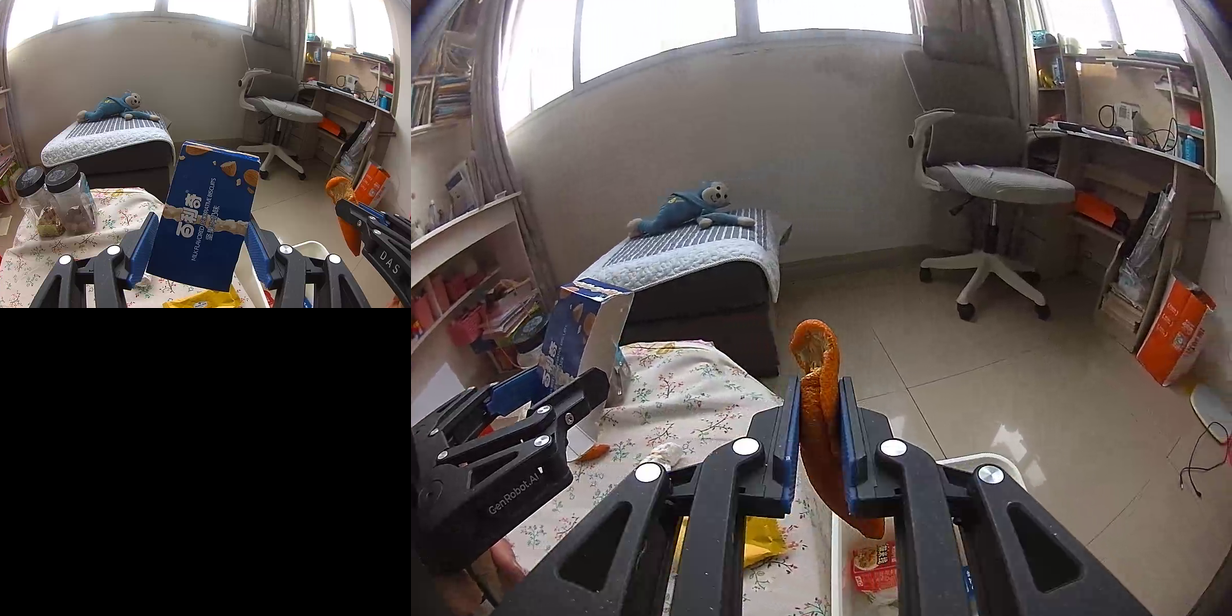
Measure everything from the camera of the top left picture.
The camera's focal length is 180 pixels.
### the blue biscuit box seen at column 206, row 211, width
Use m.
0.052 m

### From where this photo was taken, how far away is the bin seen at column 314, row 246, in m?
0.355 m

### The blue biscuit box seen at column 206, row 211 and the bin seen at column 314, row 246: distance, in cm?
42.1 cm

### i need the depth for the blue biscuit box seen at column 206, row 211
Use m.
0.104 m

